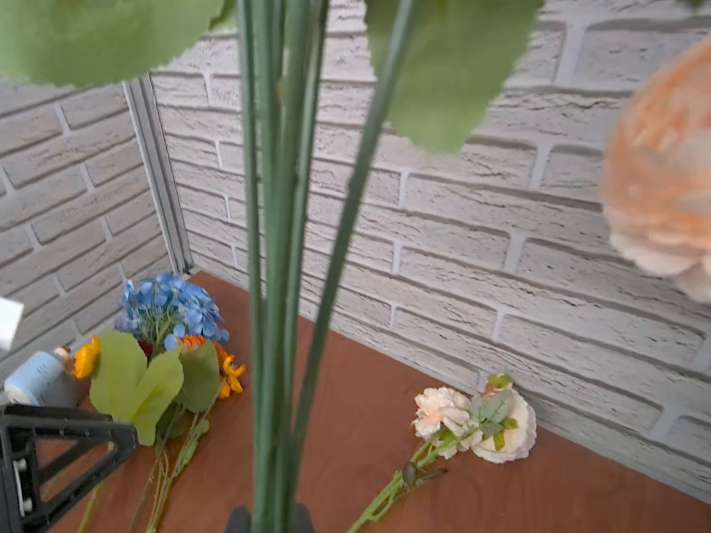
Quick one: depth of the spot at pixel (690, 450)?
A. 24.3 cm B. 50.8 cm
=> B
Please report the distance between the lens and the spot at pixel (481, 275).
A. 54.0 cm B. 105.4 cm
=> A
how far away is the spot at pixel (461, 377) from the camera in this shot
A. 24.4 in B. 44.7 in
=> A
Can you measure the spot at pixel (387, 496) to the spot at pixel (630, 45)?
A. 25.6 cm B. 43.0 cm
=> B
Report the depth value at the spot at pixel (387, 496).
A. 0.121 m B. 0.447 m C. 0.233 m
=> B
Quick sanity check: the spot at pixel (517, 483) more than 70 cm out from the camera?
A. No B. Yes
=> A
